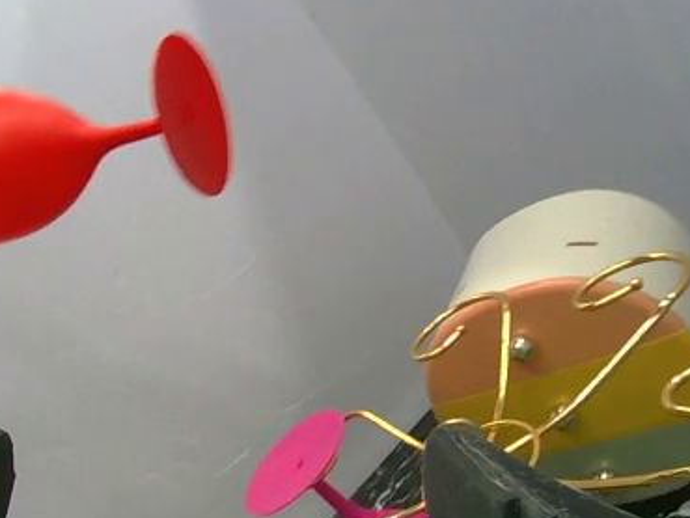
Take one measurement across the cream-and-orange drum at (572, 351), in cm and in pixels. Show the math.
True span ≈ 25.2 cm
Edges: (551, 197), (590, 478)
Apparent span = √((590 - 551)² + (478 - 197)²) = 284 px
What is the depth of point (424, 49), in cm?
87.5
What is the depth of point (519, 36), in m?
0.77
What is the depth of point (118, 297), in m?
0.87
